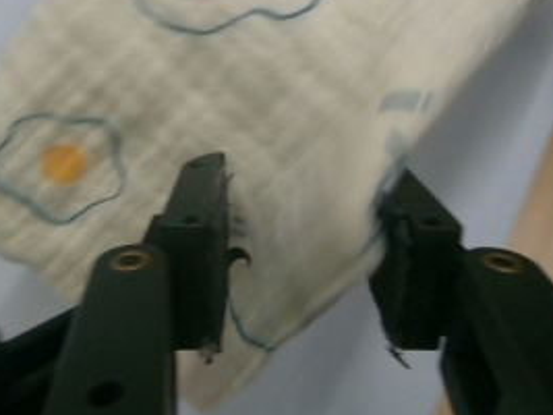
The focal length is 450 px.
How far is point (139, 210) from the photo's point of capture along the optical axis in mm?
128

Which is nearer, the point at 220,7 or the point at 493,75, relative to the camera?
the point at 220,7

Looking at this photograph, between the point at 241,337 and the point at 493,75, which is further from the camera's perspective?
the point at 493,75

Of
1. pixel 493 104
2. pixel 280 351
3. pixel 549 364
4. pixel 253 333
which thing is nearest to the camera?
pixel 549 364

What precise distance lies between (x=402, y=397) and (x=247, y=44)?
0.134 meters

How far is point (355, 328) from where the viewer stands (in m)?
0.172

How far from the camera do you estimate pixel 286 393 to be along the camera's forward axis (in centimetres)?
16.1

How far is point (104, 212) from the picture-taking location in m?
0.127

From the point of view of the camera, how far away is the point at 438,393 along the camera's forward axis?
170 millimetres

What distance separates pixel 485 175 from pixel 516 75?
0.061 meters

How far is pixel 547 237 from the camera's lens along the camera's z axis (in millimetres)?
199

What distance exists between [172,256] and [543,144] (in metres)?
0.201

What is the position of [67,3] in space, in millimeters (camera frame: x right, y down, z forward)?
(-55, -54, 115)

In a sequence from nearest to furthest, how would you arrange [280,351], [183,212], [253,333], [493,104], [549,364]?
1. [549,364]
2. [183,212]
3. [253,333]
4. [280,351]
5. [493,104]

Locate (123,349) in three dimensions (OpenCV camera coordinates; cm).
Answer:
(-2.0, 1.8, 5.7)

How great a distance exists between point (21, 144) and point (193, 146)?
0.046m

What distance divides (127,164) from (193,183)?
0.126 feet

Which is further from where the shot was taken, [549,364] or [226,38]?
[226,38]

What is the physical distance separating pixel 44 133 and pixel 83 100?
0.046 ft

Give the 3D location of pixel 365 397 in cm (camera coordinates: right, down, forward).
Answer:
(3.2, 6.9, 16.4)

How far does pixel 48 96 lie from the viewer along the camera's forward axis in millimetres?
117

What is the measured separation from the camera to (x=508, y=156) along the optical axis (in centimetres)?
20.9

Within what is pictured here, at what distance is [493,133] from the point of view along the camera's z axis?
212 mm
